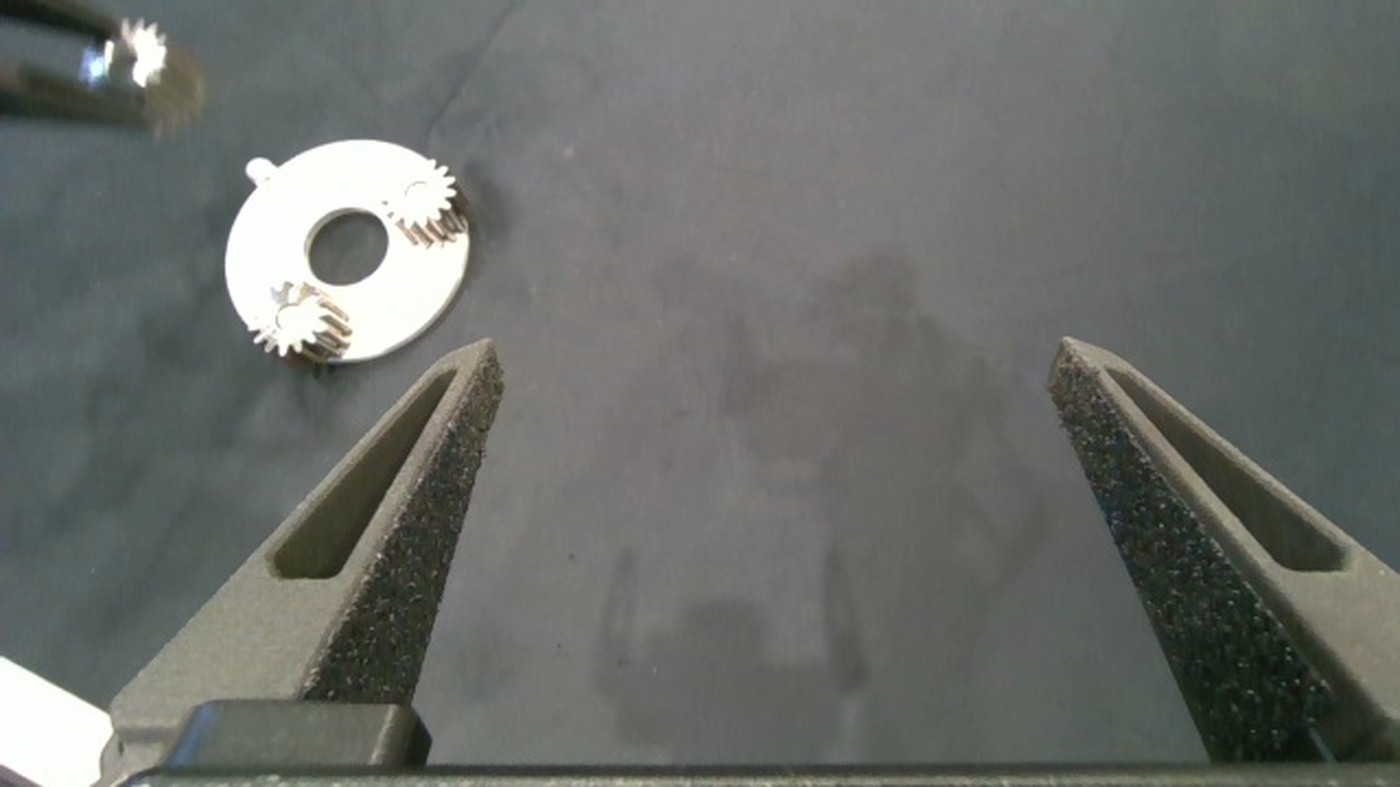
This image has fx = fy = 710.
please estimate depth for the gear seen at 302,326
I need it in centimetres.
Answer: 39.7 cm
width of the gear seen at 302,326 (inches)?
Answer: 1.4 in
